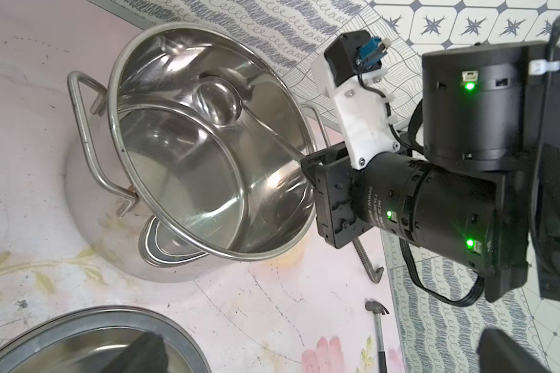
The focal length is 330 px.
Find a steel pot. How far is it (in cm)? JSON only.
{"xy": [198, 145], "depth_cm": 52.1}
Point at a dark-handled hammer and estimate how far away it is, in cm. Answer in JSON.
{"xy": [374, 306], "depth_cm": 69.8}
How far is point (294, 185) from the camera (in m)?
0.478
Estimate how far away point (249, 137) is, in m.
0.531
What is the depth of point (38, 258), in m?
0.335
